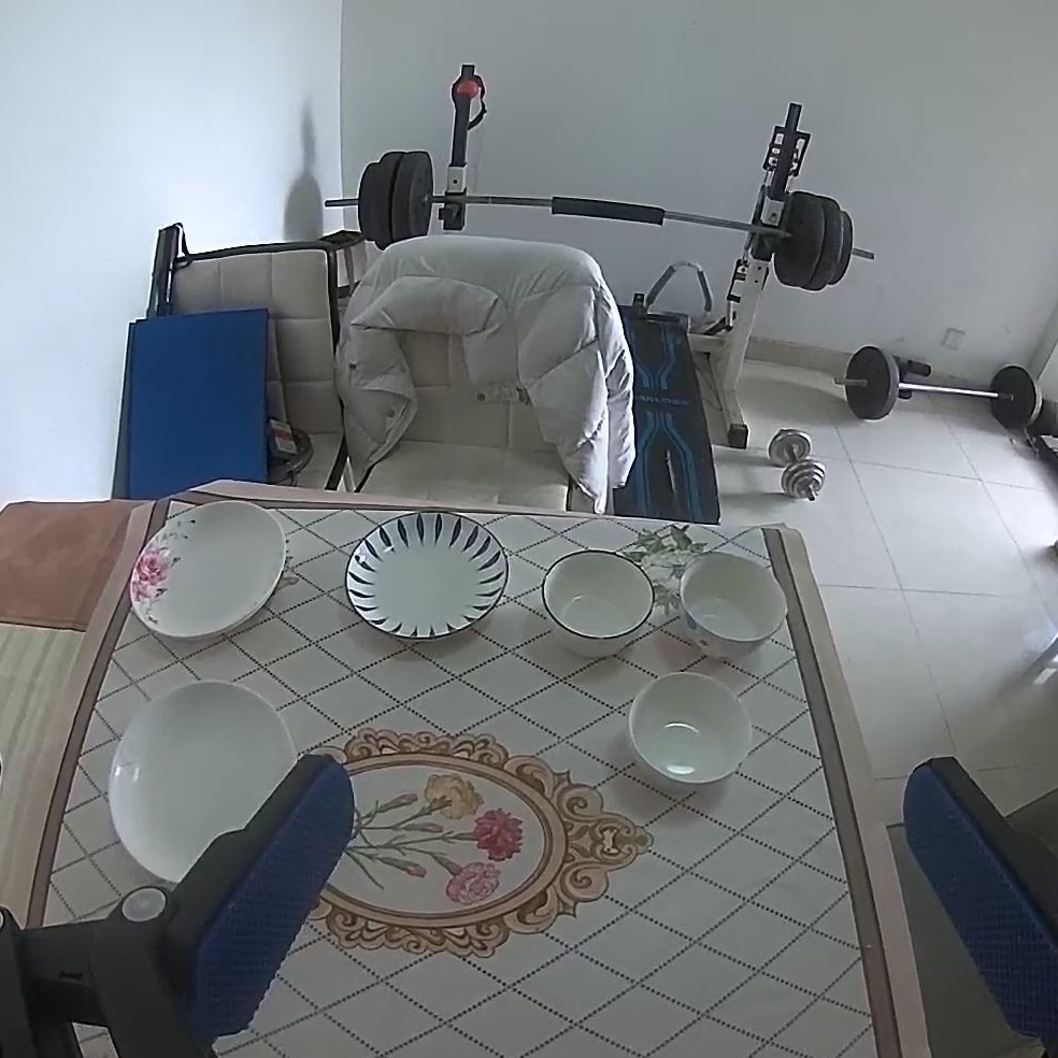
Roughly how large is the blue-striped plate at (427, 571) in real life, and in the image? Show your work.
Actual span ≈ 18.4 cm
Edge pixels: (345, 575), (508, 575)
Span in pixels = 508 − 345 = 163 px
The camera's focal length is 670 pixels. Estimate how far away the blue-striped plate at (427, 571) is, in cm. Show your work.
Depth = focal length × actual span ÷ span in pixels = 670 × 18.4 ÷ 163 = 75.6 cm
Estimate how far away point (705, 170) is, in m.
2.00
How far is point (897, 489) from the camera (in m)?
2.16
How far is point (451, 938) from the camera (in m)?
0.48
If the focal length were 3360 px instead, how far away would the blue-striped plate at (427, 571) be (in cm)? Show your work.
Depth = focal length × actual span ÷ span in pixels = 3360 × 18.4 ÷ 163 = 379.3 cm
